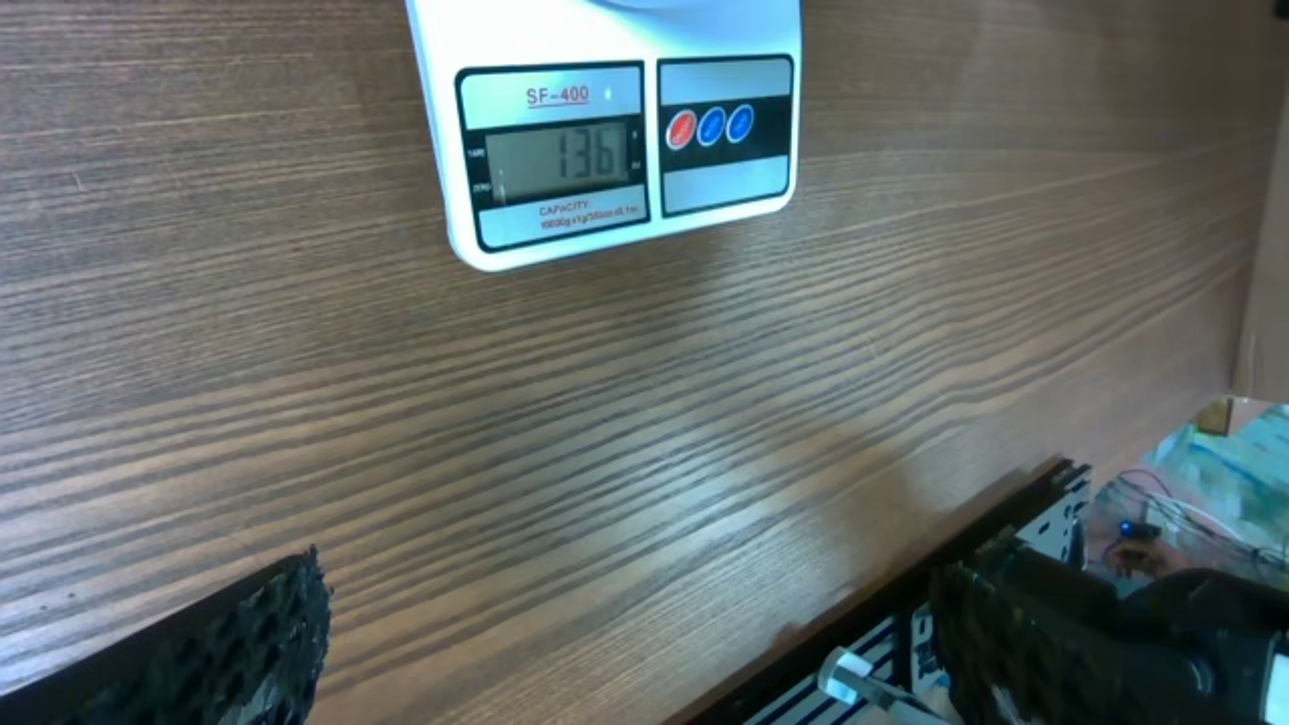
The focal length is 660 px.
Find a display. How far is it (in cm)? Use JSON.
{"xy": [548, 162], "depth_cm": 21.2}
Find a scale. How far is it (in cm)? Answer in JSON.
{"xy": [615, 107], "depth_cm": 22.0}
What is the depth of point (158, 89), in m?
0.168
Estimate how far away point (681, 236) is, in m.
0.271
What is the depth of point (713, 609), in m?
0.327
